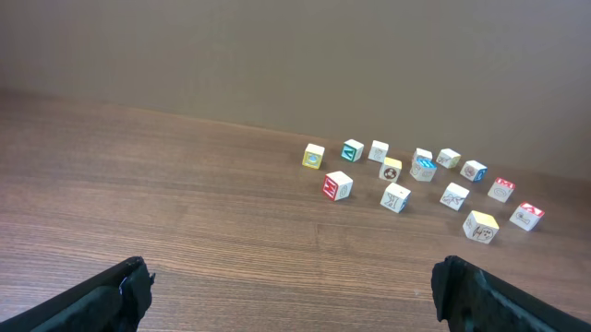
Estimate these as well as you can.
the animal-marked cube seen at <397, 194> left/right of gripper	right
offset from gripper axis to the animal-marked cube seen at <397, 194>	right: 148 millimetres, down: 156 millimetres
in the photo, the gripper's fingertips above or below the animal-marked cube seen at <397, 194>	below
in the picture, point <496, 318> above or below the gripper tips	below
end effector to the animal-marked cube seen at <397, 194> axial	305 millimetres
